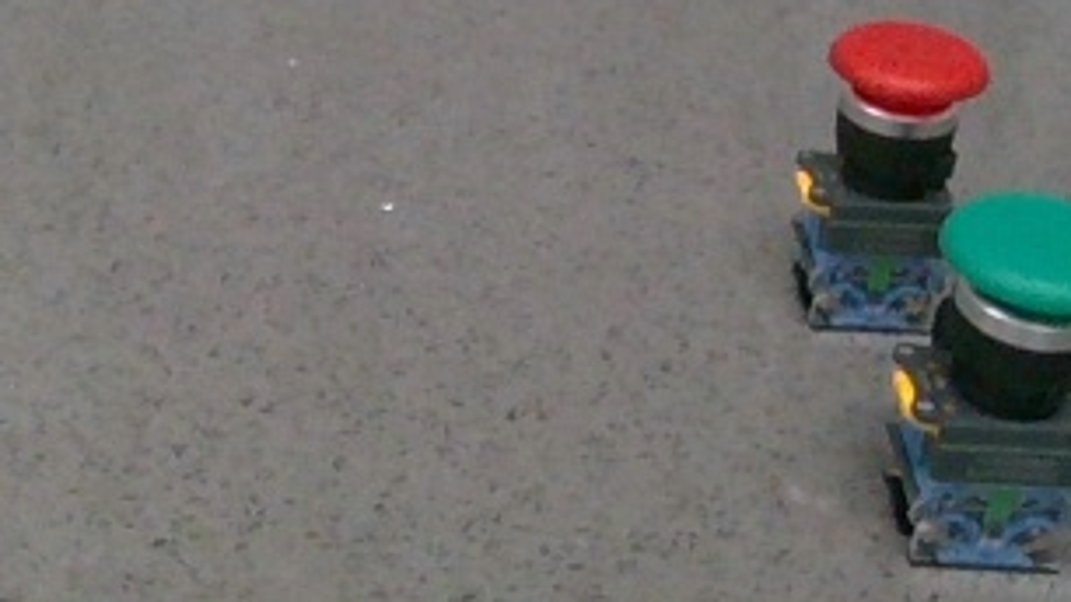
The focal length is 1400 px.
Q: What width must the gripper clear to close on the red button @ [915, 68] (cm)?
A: approximately 3.6 centimetres
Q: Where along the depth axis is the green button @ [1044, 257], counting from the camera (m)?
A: approximately 0.264 metres
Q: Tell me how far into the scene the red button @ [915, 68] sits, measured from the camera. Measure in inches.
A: approximately 13.2 inches
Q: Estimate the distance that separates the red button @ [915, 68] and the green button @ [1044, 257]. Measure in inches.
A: approximately 3.2 inches
